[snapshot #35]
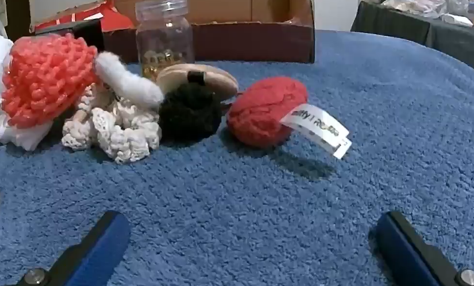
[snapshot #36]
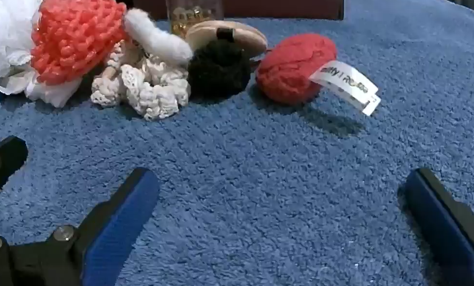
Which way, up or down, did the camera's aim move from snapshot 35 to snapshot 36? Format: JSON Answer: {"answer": "down"}
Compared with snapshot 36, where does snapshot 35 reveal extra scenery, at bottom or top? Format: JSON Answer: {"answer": "top"}
